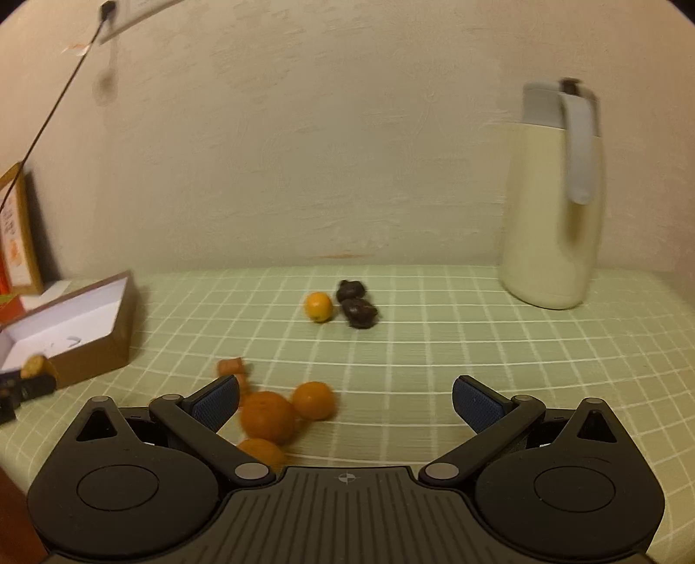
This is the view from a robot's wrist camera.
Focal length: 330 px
Question: Relative to the smaller orange at (317, 304), is the orange fruit at (312, 398) closer to or farther from the camera?
Answer: closer

Question: If the orange fruit at (312, 398) were pushed to the dark fruit at (348, 288), would it move closer to the viewer or farther from the viewer?
Answer: farther

Question: Is the smaller orange at (317, 304) narrower than a width of 5 cm? Reply YES or NO.
Answer: YES

Question: For grasp planning: is the width of the orange fruit at (312, 398) less than 7.1 cm? Reply YES or NO.
Answer: YES

